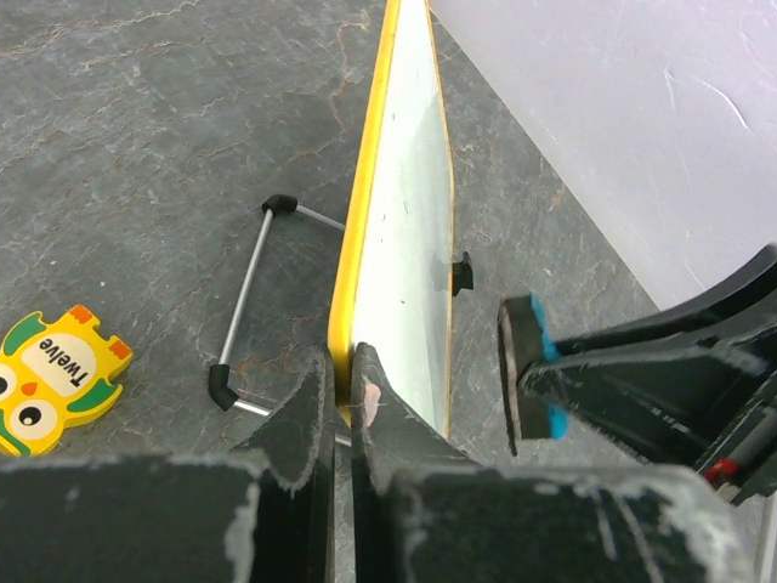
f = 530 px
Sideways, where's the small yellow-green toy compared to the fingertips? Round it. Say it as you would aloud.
Fourteen centimetres to the left.
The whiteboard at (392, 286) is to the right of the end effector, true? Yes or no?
Yes.
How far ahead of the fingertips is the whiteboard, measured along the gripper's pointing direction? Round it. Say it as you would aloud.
Four centimetres.
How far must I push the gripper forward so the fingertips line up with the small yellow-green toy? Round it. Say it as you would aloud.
Three centimetres.
